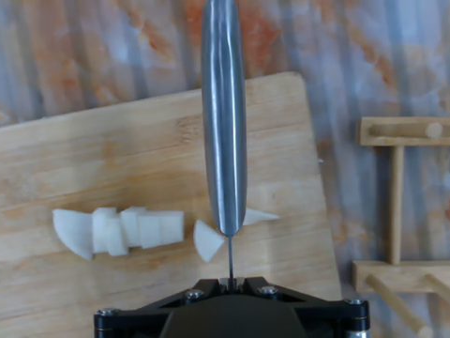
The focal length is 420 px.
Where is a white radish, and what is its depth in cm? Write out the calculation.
Location: (72, 222)
Opposite edges: (72, 211), (72, 251)
Size in pixels = 251 − 211 = 40 px
Actual size ≈ 2.9 cm
Distance from the camera = focal length × actual size / size in pixels = 420 × 2.9 / 40 = 30.4 cm
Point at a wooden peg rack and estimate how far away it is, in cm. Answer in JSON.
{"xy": [442, 277], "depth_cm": 33.1}
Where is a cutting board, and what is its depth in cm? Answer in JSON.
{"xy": [115, 155], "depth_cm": 31.8}
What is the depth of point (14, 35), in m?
0.327
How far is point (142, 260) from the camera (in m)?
0.324
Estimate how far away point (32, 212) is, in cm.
32.0
